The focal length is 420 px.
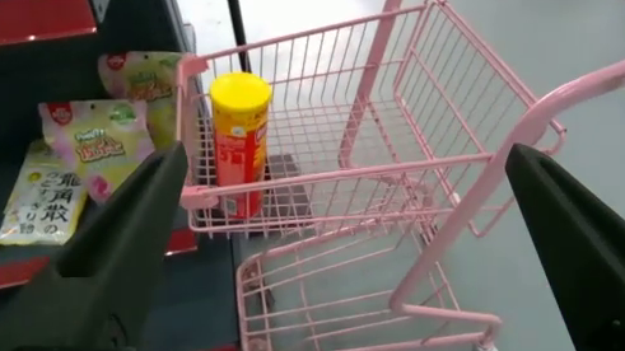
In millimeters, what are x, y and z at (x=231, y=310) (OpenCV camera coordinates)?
(-201, 334, 1027)

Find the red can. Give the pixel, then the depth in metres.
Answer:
[241, 143], 0.485 metres

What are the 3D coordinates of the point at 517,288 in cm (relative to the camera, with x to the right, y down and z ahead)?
(58.5, 32.3, 119.2)

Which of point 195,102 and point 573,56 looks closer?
point 195,102

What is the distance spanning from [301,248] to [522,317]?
2.111 ft

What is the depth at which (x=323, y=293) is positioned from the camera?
3.924 ft

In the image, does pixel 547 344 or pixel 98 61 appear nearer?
pixel 98 61

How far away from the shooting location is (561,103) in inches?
16.18

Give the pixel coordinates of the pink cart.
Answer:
(442,158)

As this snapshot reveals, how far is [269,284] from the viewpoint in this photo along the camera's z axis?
3.841 ft

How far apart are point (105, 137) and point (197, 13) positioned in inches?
68.84

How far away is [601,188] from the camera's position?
56.86 inches

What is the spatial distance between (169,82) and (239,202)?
31.3 centimetres

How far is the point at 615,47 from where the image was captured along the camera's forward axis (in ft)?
6.77

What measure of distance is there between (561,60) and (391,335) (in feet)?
5.45

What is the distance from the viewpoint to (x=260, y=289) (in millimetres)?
1071

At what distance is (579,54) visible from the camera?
6.651 ft

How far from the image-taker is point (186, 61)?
67.8 cm
